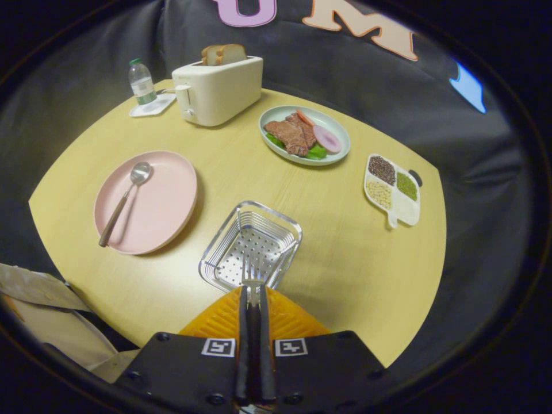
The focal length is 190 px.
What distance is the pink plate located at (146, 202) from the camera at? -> Roughly 27.1 centimeters
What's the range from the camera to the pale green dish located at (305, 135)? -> Roughly 33.5 centimeters
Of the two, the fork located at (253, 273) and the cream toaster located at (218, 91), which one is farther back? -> The cream toaster
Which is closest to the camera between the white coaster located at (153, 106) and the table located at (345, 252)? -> The table
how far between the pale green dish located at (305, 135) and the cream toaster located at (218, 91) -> Roughly 19.8 centimeters
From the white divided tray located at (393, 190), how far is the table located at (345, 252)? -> Roughly 18.4 centimeters
